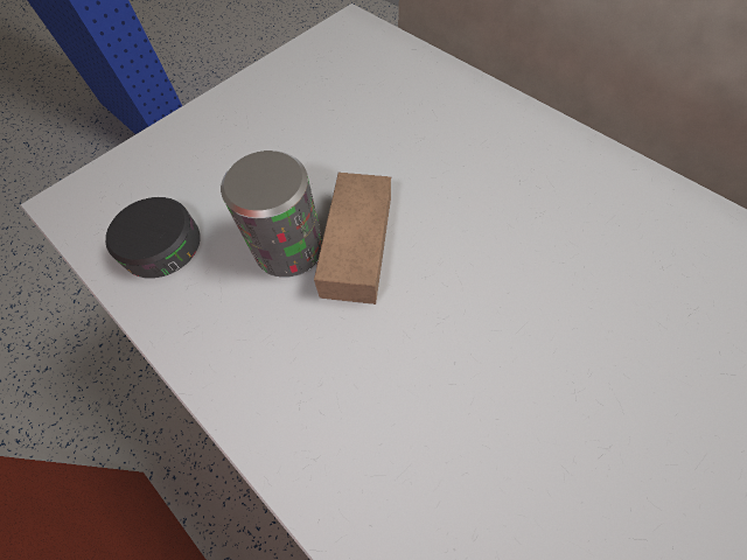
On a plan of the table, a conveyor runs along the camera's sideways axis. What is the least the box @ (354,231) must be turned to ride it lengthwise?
About 83°

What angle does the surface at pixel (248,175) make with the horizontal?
About 0°

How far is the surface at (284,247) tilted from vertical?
About 0°

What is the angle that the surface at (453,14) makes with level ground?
About 90°

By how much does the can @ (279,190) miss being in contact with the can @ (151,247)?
About 6.0 cm

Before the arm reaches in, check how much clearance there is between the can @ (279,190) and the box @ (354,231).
About 0.7 cm

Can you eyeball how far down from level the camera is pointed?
About 62°

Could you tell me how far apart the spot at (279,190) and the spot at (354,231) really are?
About 9.0 cm

